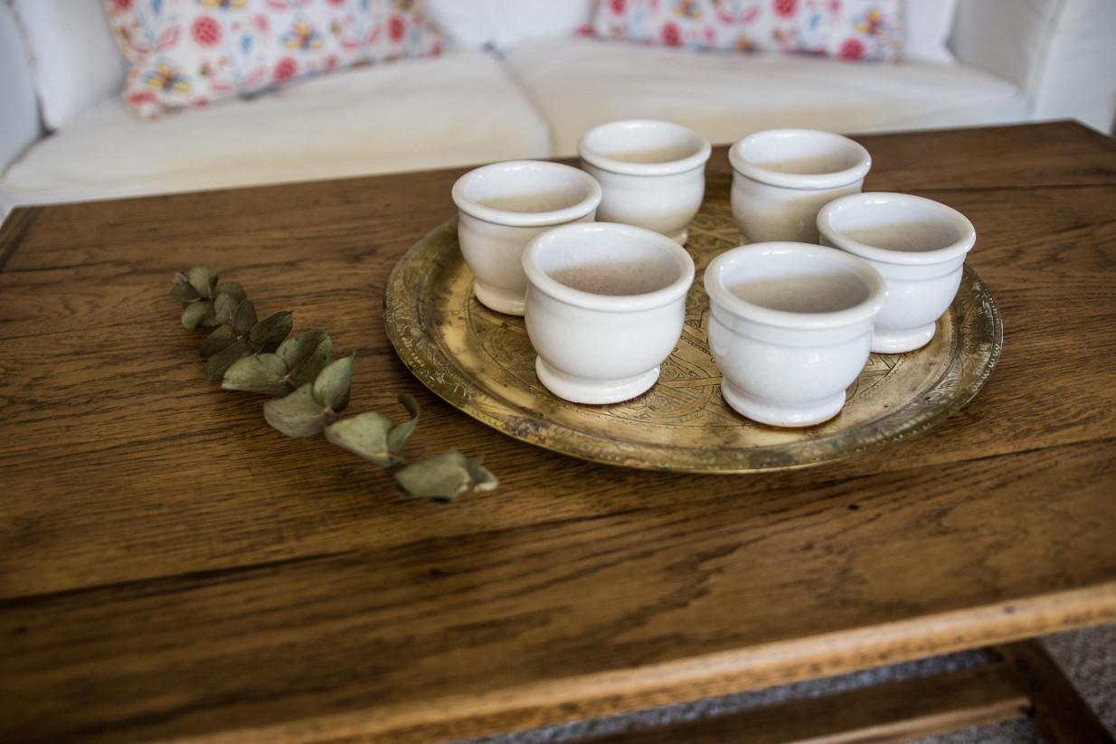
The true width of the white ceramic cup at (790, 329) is 8.7 centimetres.
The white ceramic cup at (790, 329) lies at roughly 49.1 centimetres from the camera.
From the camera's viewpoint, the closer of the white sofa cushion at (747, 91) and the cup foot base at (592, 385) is the cup foot base.
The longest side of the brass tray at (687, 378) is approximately 30.0 centimetres.
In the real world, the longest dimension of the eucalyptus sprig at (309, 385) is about 18.8 centimetres.
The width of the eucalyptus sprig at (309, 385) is 5.2 centimetres.
